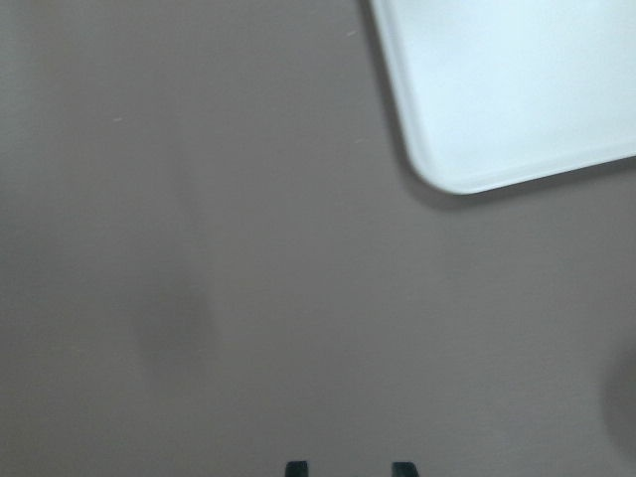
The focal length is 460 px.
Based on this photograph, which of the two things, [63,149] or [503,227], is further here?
[503,227]

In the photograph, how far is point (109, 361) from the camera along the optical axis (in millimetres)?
272

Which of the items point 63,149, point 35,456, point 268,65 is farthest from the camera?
point 268,65

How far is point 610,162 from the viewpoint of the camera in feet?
1.095

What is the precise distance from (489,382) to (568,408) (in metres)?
0.057

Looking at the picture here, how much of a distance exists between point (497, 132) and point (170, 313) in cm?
25.0

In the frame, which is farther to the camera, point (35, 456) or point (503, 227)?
point (503, 227)

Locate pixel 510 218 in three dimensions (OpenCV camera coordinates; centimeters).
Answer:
(13.2, -1.6, 31.8)

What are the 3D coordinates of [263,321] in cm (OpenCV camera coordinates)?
(-3.4, 5.0, 28.7)

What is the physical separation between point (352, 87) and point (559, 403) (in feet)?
0.824

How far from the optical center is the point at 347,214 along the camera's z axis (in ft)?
0.993

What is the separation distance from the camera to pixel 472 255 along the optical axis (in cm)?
31.0

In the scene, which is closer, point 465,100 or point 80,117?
point 80,117

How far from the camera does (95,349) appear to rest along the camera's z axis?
0.272 meters

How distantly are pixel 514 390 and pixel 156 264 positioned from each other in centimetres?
24.1

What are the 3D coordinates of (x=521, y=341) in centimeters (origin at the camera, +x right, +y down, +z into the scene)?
(13.4, 6.6, 30.5)

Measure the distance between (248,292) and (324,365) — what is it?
0.214ft

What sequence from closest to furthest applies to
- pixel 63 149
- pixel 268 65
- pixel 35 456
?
1. pixel 35 456
2. pixel 63 149
3. pixel 268 65

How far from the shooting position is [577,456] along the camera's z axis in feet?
0.979

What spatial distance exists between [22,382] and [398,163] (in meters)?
0.266

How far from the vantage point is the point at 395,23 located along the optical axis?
0.326 meters

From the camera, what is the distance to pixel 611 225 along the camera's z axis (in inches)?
12.85

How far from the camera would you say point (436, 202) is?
0.312 m
